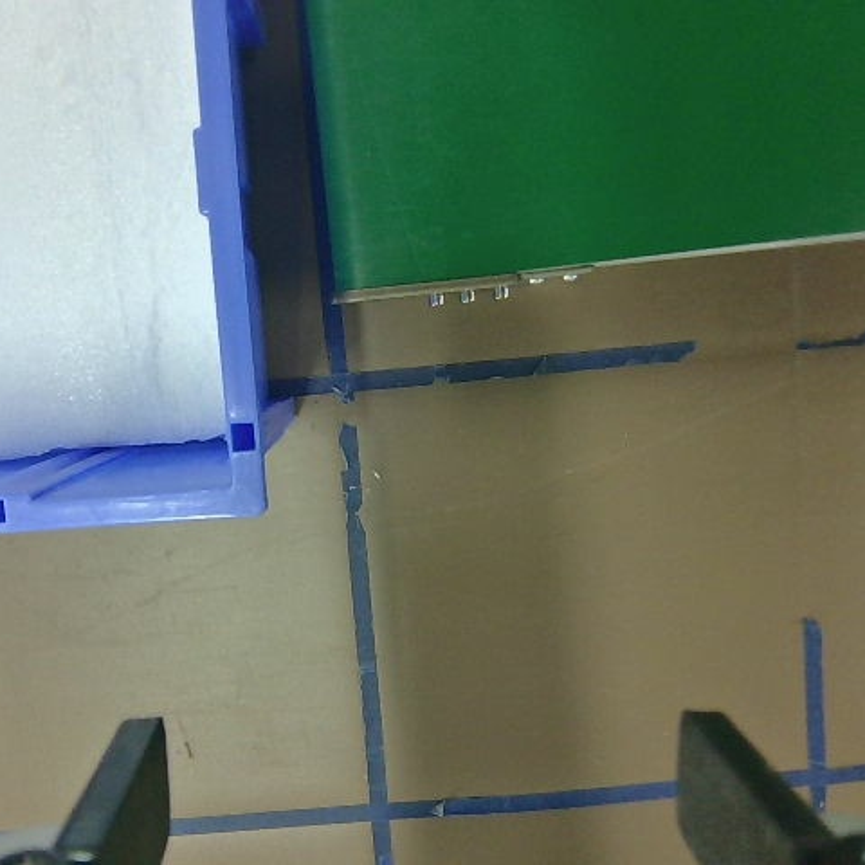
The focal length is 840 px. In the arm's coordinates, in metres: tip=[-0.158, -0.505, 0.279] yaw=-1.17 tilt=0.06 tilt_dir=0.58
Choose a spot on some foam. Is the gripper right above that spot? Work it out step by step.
Foam: at (44, 118)
Where the gripper would land: (384, 512)
Error right in the picture ≈ -0.157 m
Error up in the picture ≈ 0.198 m
Picture right, in the arm's axes = (cos(yaw), sin(yaw)) = (cos(-1.17), sin(-1.17)) = (0.390, -0.921)
Picture up, in the arm's axes = (-sin(yaw), cos(yaw)) = (0.921, 0.390)
Move = error right × picture right + error up × picture up = -0.157 × (0.390, -0.921) + 0.198 × (0.921, 0.390) = (0.121, 0.222) m
New position = tip + move = (-0.158, -0.505) + (0.121, 0.222) = (-0.037, -0.283) m
Distance to move = √(0.121² + 0.222²) = 0.253 m
Lined up (within 0.02 m)? 0.253 ≥ 0.02, so no
